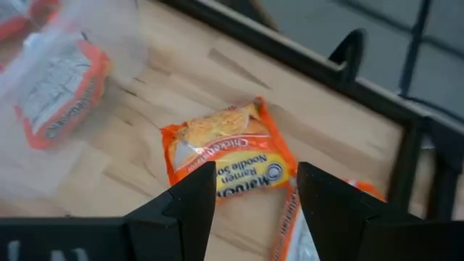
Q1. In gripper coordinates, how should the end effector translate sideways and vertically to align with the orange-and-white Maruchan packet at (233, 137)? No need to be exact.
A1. Move 11 millimeters to the left and 41 millimeters down.

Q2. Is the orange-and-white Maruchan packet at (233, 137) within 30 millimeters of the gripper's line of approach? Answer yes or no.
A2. no

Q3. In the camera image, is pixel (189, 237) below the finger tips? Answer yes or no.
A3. Yes.

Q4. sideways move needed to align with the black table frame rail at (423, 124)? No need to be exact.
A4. 235 millimeters to the right, more or less.

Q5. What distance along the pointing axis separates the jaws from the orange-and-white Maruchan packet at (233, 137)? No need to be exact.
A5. It's 144 millimeters.

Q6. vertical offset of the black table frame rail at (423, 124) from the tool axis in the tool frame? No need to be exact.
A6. The up/down move of the end effector in its own frame that lines it up with the black table frame rail at (423, 124) is 42 millimeters down.

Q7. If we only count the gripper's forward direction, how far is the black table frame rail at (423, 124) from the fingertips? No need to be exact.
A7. 194 millimeters.

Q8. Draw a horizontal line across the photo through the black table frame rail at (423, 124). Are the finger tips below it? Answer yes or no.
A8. Yes.

